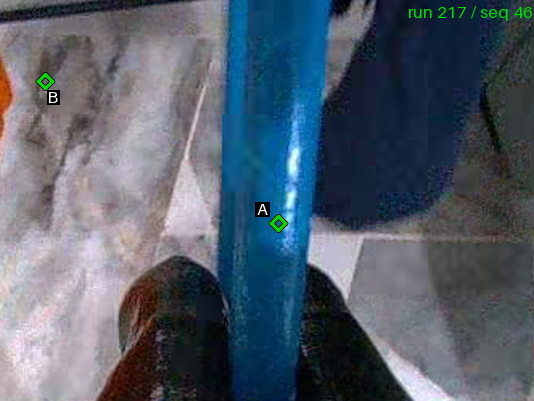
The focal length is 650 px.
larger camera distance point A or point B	Point B
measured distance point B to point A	33in
